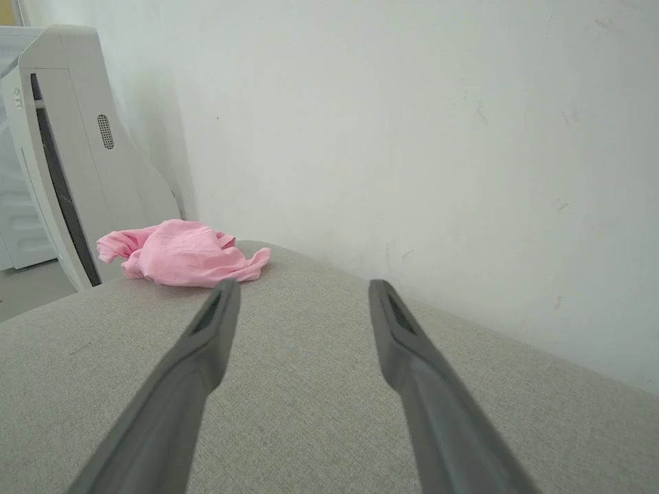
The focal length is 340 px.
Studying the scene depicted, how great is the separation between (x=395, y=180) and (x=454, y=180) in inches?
3.90

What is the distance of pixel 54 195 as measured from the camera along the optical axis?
800 millimetres

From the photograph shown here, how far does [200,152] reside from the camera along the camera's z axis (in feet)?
3.139

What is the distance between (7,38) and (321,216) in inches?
49.06

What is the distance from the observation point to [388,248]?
622 millimetres

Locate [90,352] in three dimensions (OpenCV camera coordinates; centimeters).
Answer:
(-24.4, 10.8, 32.6)

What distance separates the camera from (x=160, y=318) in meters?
0.379

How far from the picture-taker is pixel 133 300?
0.421 meters

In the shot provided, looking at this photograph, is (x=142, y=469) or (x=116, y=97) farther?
(x=116, y=97)

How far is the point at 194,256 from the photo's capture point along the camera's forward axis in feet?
1.421

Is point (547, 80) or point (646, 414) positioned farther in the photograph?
point (547, 80)

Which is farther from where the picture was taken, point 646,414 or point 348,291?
point 348,291

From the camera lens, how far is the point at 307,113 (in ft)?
2.132

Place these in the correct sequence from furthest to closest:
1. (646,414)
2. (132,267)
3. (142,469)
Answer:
(132,267)
(646,414)
(142,469)

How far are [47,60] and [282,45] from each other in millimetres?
551

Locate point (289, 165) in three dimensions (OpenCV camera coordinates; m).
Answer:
(-0.088, -0.176, 0.730)

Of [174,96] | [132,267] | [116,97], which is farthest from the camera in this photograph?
[116,97]

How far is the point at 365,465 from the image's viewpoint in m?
0.223

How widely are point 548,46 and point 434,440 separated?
18.68 inches

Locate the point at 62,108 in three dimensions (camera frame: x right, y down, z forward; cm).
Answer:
(-63.5, -33.1, 74.9)

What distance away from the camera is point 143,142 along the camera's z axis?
1.217 meters

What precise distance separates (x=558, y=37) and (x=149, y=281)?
0.594 metres

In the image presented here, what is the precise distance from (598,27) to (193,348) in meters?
0.487
